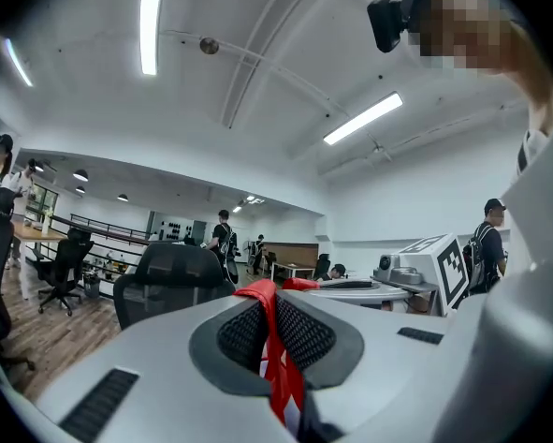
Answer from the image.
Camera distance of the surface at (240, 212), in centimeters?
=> 531.7
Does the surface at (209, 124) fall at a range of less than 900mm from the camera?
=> No.
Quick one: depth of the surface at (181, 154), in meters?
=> 2.008
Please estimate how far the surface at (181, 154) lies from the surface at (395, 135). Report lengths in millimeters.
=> 3754
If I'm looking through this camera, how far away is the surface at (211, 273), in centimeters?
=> 56.6
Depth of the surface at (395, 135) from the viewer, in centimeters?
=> 182.9
